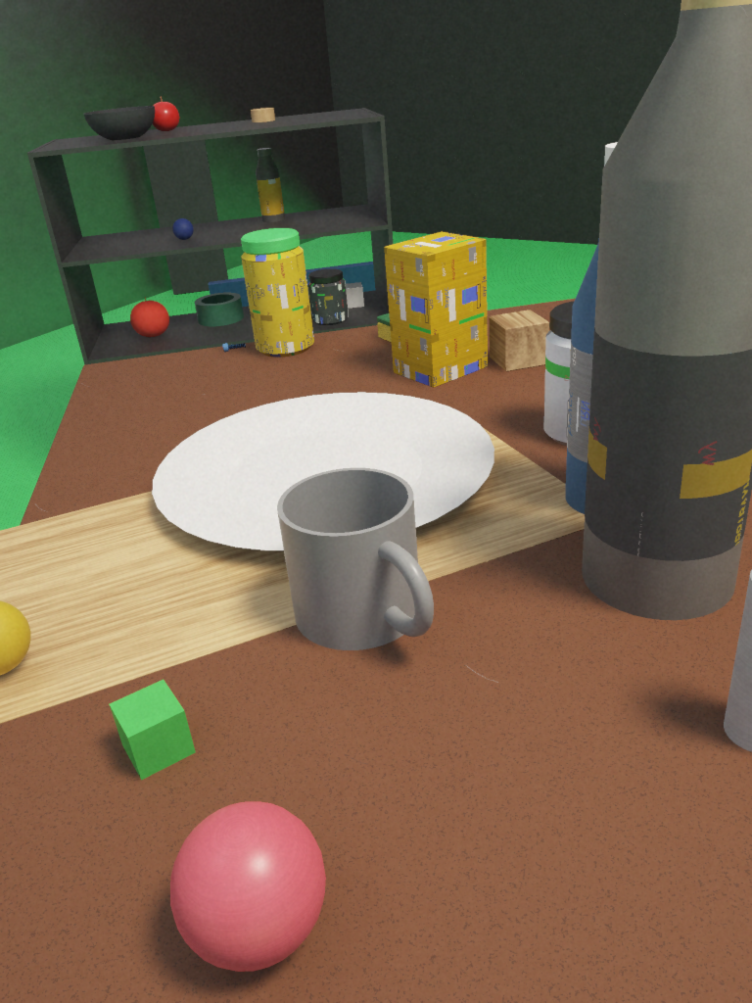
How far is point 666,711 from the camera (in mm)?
396

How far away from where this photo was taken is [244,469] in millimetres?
652

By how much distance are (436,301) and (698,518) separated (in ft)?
1.287

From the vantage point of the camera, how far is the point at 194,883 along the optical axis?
0.915ft

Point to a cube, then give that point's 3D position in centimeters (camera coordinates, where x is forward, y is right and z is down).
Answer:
(153, 729), at (37.8, -10.4, 10.6)

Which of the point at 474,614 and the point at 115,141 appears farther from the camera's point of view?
the point at 115,141

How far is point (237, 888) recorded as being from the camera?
27.4cm

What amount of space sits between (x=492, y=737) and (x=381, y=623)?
9.1 cm

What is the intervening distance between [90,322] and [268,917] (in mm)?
1720

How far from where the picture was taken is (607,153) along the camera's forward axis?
1.515ft

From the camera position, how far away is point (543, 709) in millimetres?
404

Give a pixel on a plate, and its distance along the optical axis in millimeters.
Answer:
(307, 440), 691 millimeters

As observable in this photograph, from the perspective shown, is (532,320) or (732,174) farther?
(532,320)

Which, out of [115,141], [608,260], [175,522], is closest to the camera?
[608,260]

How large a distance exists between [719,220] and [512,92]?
399.6 cm

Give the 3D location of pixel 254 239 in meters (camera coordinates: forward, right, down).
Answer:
(0.839, -0.126, -0.270)

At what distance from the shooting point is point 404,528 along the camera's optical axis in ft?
1.427

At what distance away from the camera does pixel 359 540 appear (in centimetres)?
41.9

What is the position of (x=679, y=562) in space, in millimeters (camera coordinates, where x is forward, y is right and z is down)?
(436, 162, 33)
